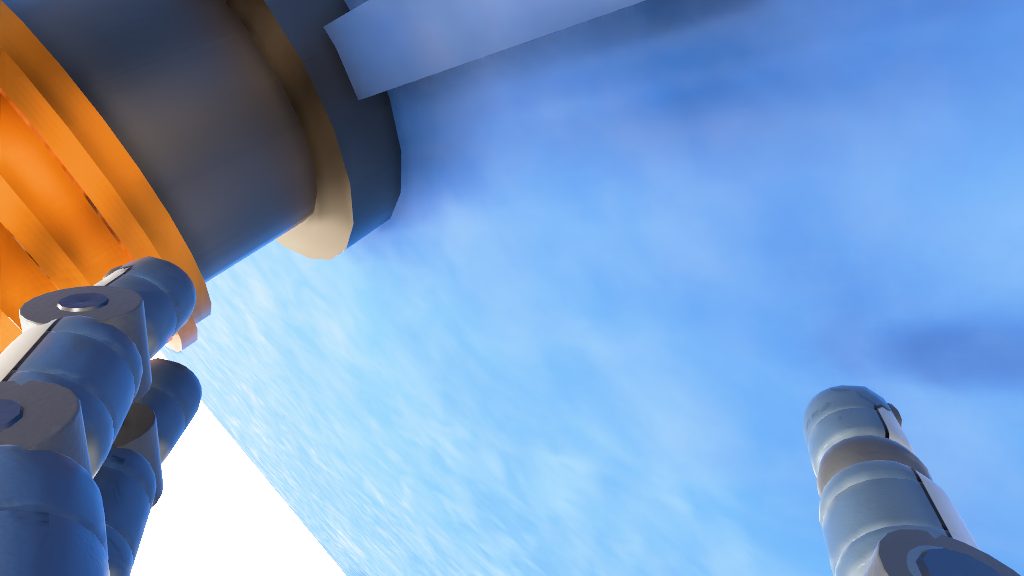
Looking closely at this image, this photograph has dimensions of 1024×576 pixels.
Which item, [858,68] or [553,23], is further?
[553,23]

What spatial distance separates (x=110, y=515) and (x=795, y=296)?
0.15 metres

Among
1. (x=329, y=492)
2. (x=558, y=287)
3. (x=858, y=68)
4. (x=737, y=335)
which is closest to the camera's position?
(x=858, y=68)

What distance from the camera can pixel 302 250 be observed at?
27.3 cm

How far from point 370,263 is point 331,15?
132 mm

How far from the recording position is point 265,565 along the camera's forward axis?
2.42 meters

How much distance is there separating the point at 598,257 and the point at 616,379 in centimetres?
5.6

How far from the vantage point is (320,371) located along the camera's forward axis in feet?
1.57

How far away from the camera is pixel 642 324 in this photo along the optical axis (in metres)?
0.19

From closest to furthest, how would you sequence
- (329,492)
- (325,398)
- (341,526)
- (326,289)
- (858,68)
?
(858,68) → (326,289) → (325,398) → (329,492) → (341,526)

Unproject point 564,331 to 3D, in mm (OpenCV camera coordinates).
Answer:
(20, 16, 219)

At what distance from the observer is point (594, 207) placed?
17.2 cm

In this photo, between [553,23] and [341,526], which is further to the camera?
[341,526]

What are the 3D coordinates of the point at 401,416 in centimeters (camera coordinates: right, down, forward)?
(-7.8, 9.1, 41.0)

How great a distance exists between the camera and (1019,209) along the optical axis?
10.5 centimetres

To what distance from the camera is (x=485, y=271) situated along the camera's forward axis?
23.0cm

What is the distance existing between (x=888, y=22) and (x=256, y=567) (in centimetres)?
286.3

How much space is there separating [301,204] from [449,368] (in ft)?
0.40

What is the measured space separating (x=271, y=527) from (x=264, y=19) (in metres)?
2.88

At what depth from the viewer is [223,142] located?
0.18m

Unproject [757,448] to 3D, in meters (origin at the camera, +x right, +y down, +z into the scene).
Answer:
(0.079, 0.052, 0.188)

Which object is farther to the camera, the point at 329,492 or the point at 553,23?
the point at 329,492

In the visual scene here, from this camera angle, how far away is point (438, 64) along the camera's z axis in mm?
161
